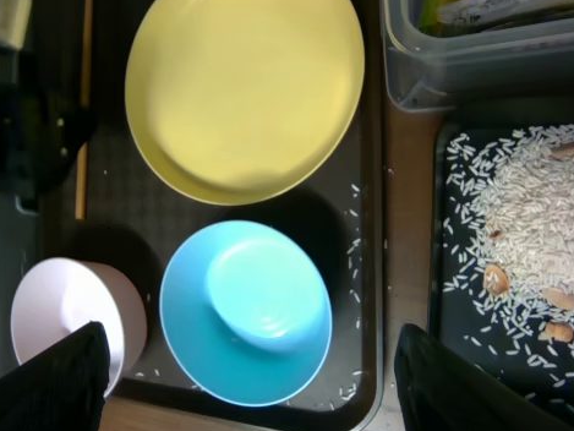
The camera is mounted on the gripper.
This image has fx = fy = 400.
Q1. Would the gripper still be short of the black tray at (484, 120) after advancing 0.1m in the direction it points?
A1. yes

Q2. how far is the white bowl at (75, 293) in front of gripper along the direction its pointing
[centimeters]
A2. 21.3

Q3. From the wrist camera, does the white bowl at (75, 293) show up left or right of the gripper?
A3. left

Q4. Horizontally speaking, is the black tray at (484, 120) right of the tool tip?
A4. yes

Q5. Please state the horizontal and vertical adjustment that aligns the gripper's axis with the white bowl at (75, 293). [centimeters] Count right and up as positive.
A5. [-15.2, -13.7]

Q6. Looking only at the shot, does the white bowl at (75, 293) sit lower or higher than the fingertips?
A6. higher

